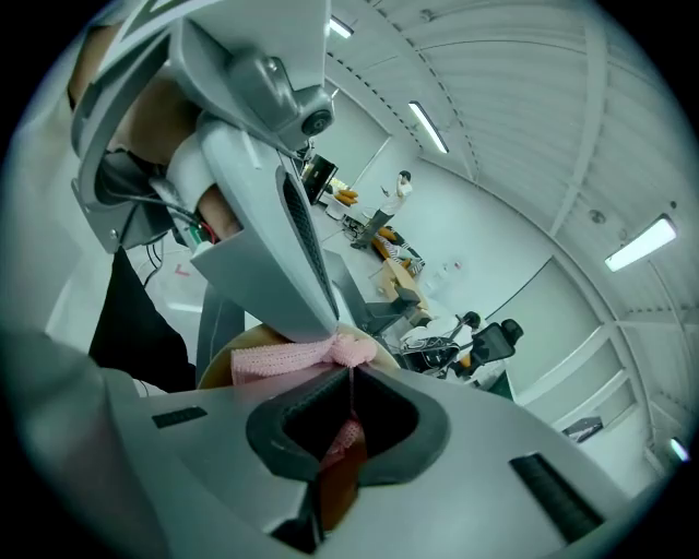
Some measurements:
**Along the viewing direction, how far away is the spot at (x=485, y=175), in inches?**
91.9

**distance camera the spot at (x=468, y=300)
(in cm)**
263.9

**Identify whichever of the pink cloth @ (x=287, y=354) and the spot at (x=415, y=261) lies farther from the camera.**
spot at (x=415, y=261)

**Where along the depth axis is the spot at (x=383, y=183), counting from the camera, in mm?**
3851

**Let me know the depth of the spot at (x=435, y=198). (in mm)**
3292

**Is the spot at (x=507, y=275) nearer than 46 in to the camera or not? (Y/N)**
N

